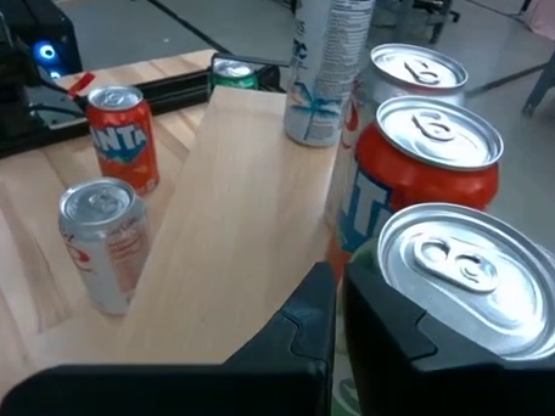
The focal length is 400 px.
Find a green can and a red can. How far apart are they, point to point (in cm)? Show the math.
Green can: pixel (231, 72), depth ≈ 49.5 cm
Red can: pixel (118, 108), depth ≈ 40.7 cm
Gap in the image plane ≈ 12.2 cm
Depth gap = 49.5 - 40.7 = 8.8 cm
Distance = √(gap in the image plane² + depth gap²) = √(12.2² + 8.8²) = 15.0 cm
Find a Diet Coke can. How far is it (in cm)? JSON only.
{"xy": [105, 232], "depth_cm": 29.7}
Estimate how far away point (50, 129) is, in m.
0.526
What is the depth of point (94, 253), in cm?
30.4
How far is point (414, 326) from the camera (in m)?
0.070
